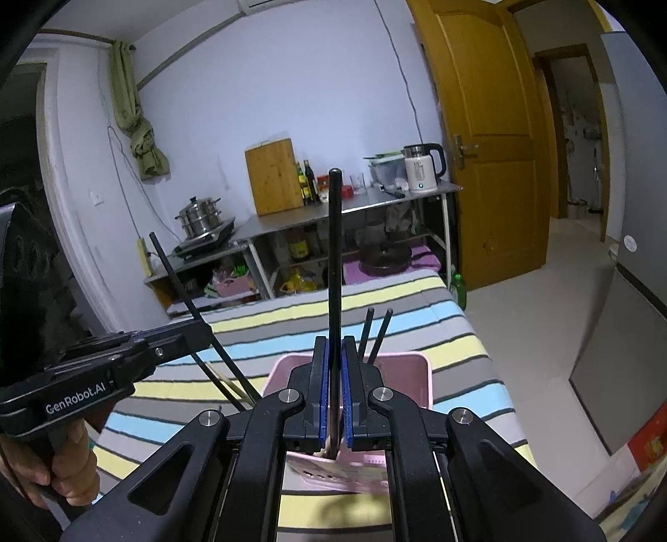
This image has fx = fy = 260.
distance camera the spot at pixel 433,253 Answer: 142.6 centimeters
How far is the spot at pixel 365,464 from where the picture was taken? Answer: 16.1 centimeters
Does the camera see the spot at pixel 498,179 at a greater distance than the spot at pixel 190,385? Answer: yes
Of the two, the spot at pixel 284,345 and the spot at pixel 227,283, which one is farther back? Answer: the spot at pixel 227,283
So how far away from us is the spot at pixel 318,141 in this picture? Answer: 141.2 centimeters
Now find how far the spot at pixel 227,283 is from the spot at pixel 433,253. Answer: 118.1 centimeters
